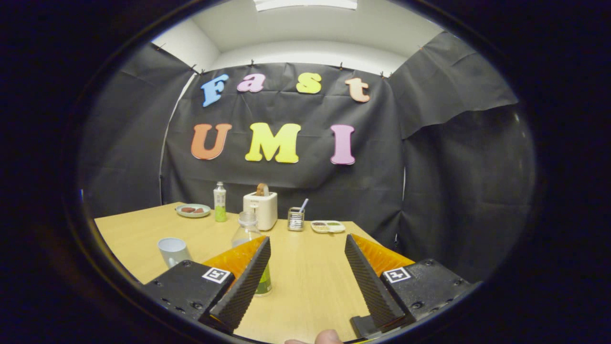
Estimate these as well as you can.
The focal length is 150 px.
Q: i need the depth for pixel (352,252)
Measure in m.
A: 0.117 metres.
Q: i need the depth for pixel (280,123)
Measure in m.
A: 0.951 metres.
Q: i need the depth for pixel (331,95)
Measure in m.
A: 0.979 metres.
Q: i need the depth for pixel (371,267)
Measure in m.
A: 0.079 metres.
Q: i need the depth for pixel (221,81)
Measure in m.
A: 0.912 metres.
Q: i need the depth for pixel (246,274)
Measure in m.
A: 0.073 metres.
